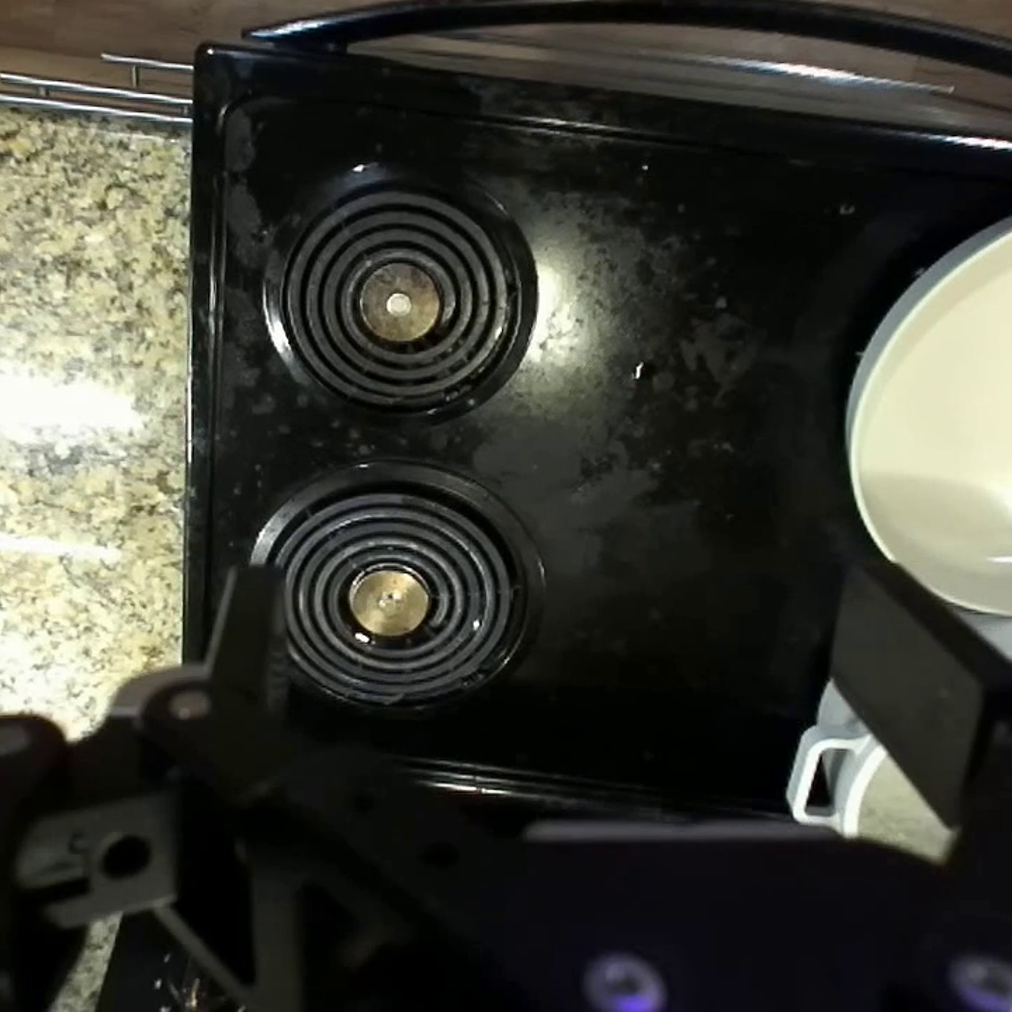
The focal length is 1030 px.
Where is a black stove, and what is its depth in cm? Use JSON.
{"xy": [547, 279], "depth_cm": 70.7}
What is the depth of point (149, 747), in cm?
11.0
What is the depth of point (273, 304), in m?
0.714
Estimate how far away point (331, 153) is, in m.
0.673
